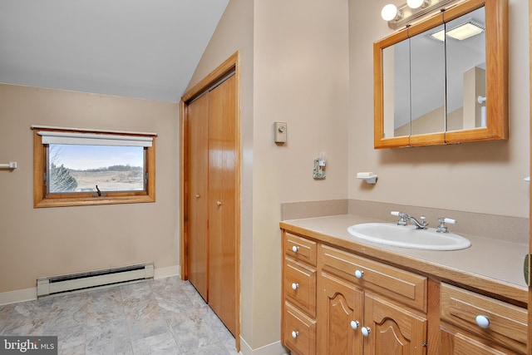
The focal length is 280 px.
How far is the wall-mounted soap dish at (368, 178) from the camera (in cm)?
182.0
